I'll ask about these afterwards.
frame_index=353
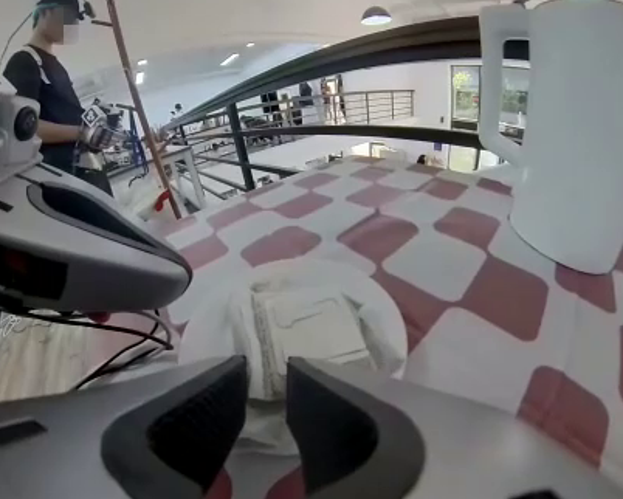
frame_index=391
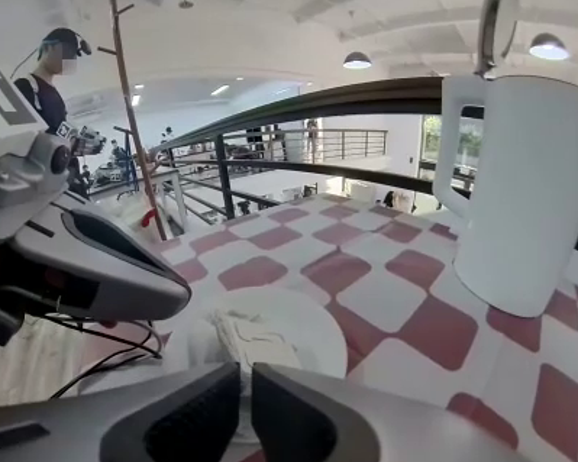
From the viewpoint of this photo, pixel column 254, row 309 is 19.3 cm away.
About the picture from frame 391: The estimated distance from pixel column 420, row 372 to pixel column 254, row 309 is 15.5 cm.
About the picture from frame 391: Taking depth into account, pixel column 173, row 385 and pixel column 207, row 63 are 479.8 cm apart.
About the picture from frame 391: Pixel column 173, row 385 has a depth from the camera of 6.3 cm.
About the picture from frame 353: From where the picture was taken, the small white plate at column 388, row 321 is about 14.5 cm away.
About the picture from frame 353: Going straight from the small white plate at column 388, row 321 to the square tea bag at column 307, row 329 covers 5.5 cm.
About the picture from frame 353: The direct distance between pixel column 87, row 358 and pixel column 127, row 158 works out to 191.1 cm.
